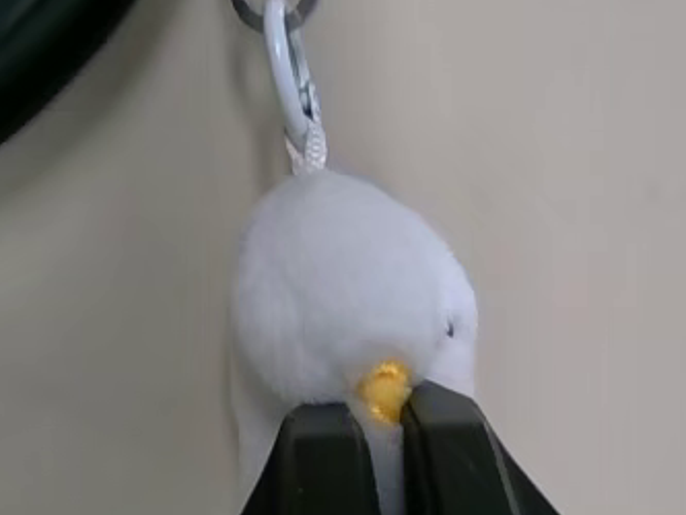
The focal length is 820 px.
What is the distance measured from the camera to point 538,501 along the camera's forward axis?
0.074 metres

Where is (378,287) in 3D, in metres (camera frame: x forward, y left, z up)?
(0.096, -0.004, -0.004)

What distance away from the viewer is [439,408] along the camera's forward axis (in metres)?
0.084

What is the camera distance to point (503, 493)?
2.81 inches

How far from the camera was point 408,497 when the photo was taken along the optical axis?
7.8 cm

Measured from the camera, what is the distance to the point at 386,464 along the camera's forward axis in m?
0.084

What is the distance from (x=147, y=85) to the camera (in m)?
0.131

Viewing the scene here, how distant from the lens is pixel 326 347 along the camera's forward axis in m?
0.093

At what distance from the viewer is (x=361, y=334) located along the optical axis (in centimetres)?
9.3

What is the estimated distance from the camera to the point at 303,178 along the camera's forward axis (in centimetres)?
11.3
